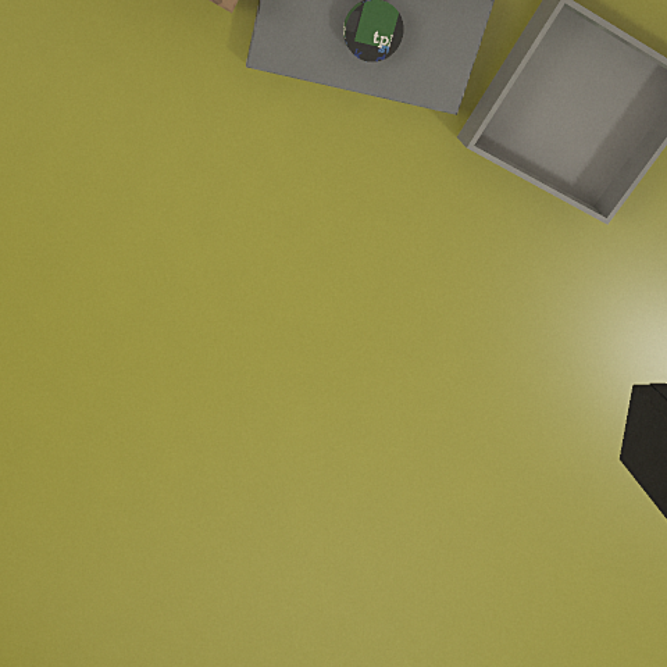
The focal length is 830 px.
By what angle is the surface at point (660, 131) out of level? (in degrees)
89

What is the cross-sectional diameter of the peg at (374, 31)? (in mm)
21

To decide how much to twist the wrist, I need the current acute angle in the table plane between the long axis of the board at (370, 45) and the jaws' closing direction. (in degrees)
12

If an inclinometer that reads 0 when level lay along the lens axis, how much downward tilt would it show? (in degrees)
62

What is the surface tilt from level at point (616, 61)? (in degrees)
0

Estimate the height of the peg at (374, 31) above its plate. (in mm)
6

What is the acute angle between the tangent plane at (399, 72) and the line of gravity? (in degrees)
90

